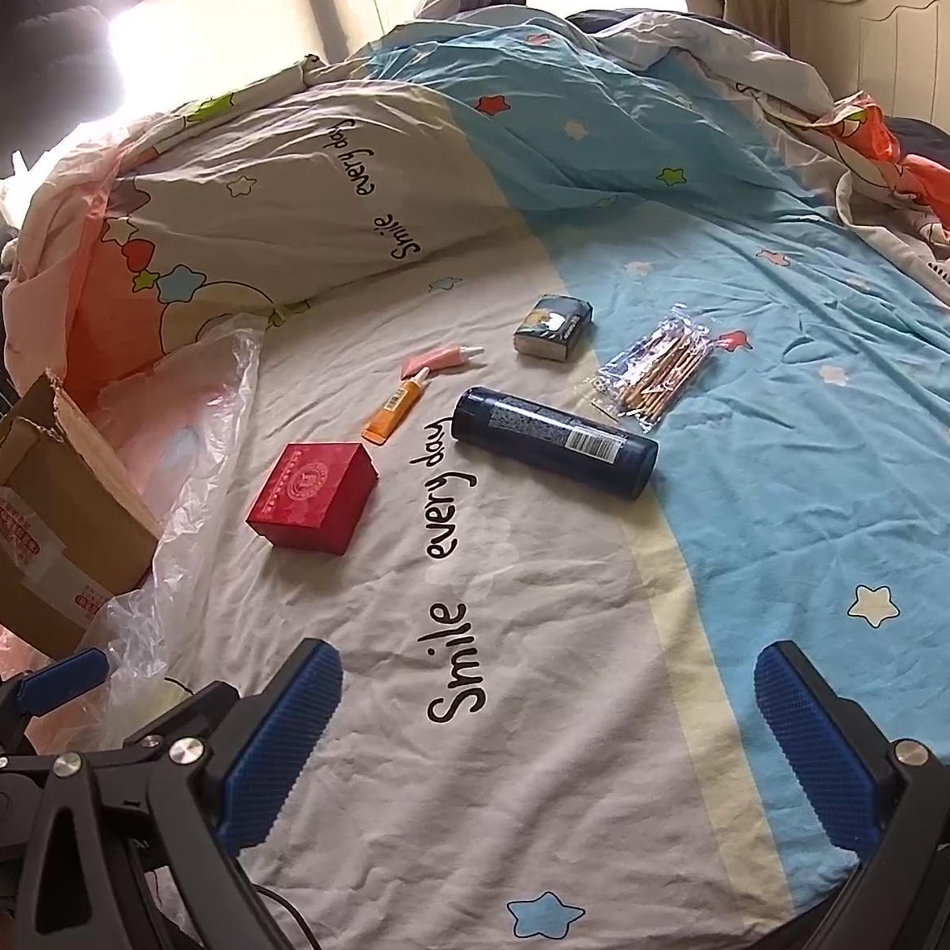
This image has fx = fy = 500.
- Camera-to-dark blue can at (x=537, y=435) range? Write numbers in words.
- Thirty centimetres
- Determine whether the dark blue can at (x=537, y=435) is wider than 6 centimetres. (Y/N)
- N
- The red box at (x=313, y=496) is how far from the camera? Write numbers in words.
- Twenty-nine centimetres
